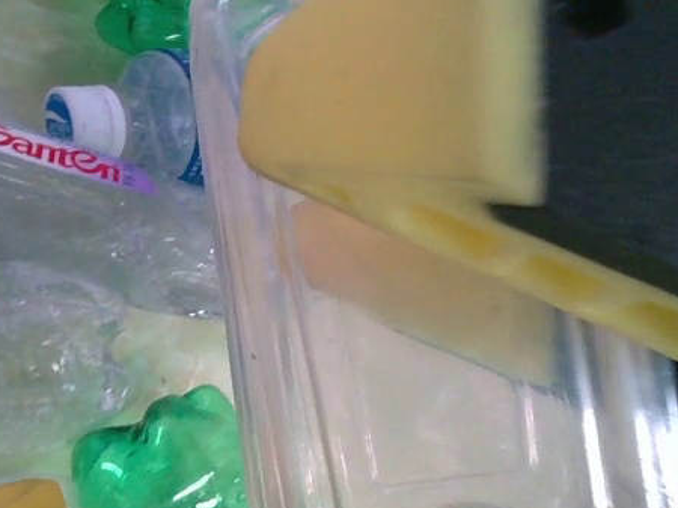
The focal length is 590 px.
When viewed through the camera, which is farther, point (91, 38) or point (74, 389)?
point (91, 38)

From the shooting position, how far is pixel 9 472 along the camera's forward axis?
0.206m

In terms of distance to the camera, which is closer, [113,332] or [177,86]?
[113,332]

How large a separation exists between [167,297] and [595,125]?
214 millimetres

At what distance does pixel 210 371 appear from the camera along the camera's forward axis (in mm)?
272

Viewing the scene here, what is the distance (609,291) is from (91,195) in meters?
0.199

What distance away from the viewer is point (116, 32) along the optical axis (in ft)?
0.957

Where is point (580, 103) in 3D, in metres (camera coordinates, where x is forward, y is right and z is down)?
(0.046, 0.019, -0.012)

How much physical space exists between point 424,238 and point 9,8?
31.1 centimetres

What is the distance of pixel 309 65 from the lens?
0.063 metres

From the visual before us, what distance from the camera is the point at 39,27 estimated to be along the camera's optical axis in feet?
0.989

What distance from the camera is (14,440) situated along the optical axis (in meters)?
0.173

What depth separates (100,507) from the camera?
186 millimetres

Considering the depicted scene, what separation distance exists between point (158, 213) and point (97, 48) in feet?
0.455

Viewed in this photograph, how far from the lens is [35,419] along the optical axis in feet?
0.565

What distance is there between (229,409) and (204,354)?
6.2 cm

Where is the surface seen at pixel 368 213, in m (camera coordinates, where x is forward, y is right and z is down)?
(0.063, 0.003, -0.004)

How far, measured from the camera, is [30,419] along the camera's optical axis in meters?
0.171

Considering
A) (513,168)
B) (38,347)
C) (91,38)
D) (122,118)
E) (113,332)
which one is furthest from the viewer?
(91,38)

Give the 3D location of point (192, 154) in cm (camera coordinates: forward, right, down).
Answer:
(26.3, -6.4, -4.3)

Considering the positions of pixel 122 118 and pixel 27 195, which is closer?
pixel 27 195

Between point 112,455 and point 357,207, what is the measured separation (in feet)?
0.535

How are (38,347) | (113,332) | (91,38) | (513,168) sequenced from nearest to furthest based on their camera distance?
(513,168), (38,347), (113,332), (91,38)
